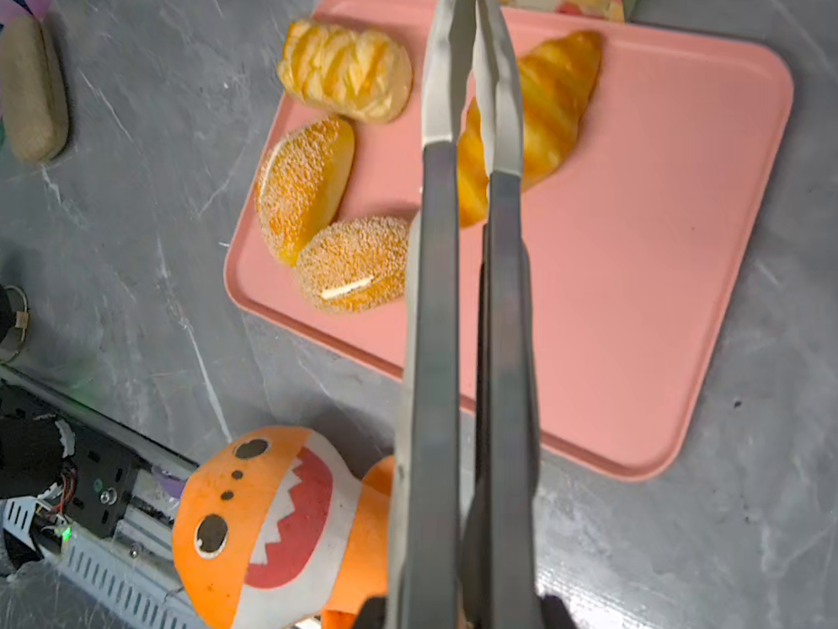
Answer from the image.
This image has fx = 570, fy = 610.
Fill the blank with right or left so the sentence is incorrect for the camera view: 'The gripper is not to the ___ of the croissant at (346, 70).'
right

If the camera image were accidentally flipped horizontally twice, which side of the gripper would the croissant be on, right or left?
left

